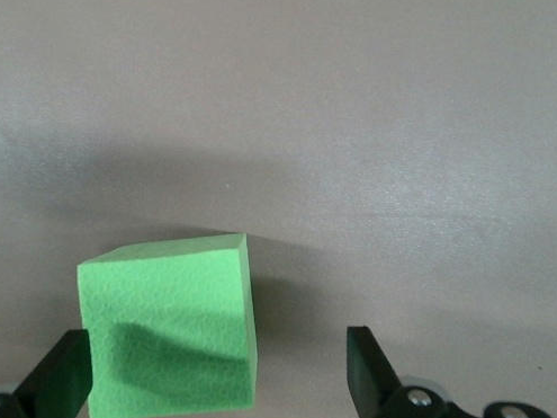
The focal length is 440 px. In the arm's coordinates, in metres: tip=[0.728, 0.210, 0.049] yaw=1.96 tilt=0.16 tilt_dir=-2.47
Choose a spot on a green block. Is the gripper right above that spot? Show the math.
Green block: pixel (168, 313)
Spot straight below the gripper: (220, 334)
Offset right in the picture ≈ -0.019 m
Offset up in the picture ≈ 0.010 m
Picture right, in the arm's axes = (cos(yaw), sin(yaw)) = (cos(1.96), sin(1.96)) = (-0.379, 0.925)
Picture up, in the arm's axes = (-sin(yaw), cos(yaw)) = (-0.925, -0.379)
Move = offset right × picture right + offset up × picture up = -0.019 × (-0.379, 0.925) + 0.010 × (-0.925, -0.379) = (-0.002, -0.021) m
New position = tip + move = (0.728, 0.210) + (-0.002, -0.021) = (0.726, 0.189) m
Length of the move = √((-0.002)² + (-0.021)²) = 0.021 m
Lined up (within 0.02 m)? 0.021 ≥ 0.02, so no
